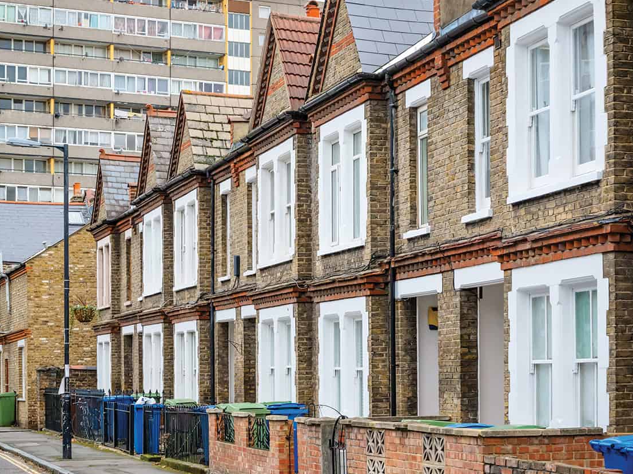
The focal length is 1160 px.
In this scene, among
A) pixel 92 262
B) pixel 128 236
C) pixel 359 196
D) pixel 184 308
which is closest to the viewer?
pixel 359 196

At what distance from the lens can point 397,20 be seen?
21.5 metres

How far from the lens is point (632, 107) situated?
12.9 meters

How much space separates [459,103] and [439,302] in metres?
3.00

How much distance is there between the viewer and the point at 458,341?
1696 cm

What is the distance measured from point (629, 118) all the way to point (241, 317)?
15.4 meters

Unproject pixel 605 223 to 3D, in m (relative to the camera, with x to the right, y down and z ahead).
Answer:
(3.15, -0.15, 12.82)

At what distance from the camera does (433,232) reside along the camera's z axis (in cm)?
1805

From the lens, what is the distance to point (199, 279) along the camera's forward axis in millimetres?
29764

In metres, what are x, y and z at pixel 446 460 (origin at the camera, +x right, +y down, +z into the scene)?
(1.39, 2.40, 12.58)

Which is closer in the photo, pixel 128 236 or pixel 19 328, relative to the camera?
pixel 128 236

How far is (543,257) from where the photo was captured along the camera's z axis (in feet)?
47.0

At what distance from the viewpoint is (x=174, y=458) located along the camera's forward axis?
970 inches

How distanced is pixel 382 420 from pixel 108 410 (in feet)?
55.7

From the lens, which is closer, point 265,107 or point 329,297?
point 329,297

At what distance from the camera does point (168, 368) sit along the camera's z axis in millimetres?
32842

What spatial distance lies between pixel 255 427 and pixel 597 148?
27.0ft

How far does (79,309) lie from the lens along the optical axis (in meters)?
42.3

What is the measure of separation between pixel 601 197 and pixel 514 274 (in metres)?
2.19

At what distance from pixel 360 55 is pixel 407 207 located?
3115 millimetres

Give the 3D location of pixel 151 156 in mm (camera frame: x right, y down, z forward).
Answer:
(-4994, -2445, 35013)

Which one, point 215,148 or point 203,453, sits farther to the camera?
point 215,148

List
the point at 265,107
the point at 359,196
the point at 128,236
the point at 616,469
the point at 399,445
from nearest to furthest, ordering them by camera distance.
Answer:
the point at 616,469 < the point at 399,445 < the point at 359,196 < the point at 265,107 < the point at 128,236
